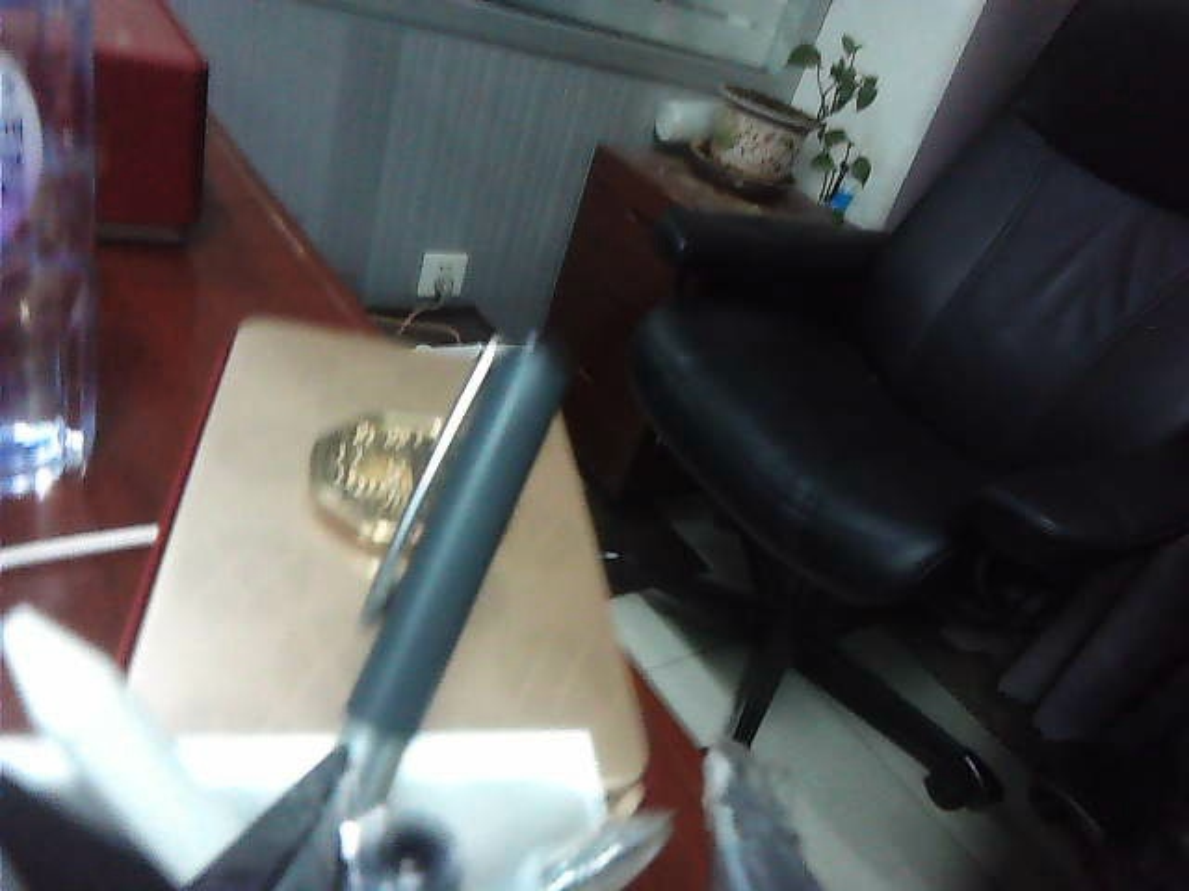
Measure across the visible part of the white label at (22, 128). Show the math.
Actual size ~ 4.1 cm
Endpoints: (22, 69), (22, 221)
Apparent size = 221 - 69 = 152 px
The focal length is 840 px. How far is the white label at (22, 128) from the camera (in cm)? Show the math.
Depth = focal length * actual size / apparent size = 840 * 4.1 / 152 = 22.7 cm
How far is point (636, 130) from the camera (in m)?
1.510
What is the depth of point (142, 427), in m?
0.331
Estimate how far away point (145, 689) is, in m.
0.139
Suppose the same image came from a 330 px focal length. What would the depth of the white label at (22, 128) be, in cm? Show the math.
Depth = focal length * actual size / apparent size = 330 * 4.1 / 152 = 8.9 cm
